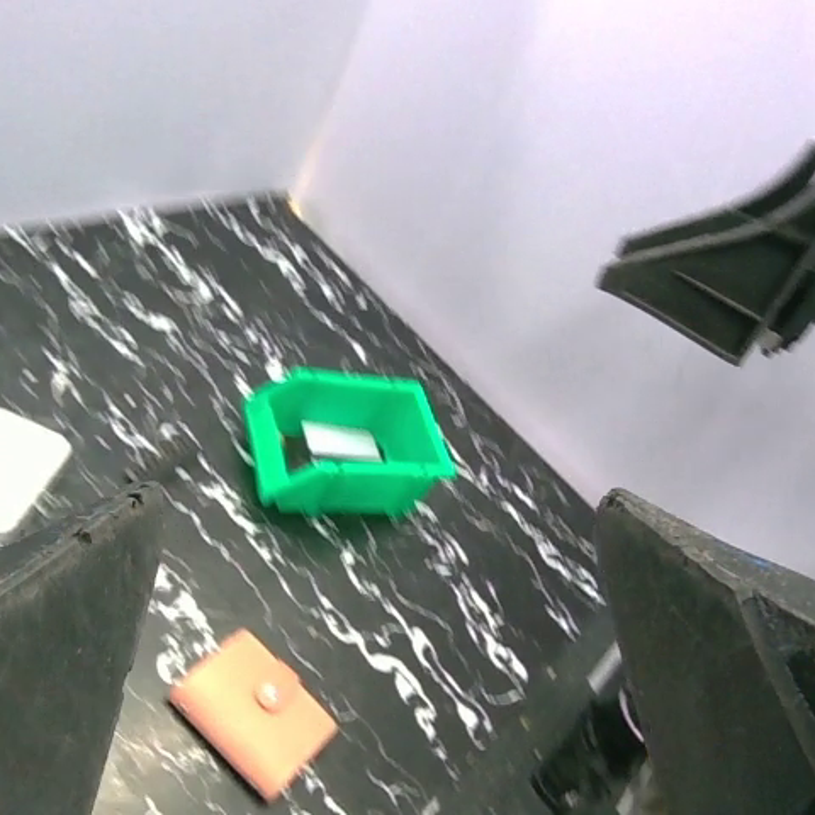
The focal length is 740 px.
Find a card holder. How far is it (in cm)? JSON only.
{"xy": [243, 700], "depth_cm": 54.0}
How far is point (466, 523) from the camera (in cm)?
78.5
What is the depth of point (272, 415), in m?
0.702
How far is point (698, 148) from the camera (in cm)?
72.0
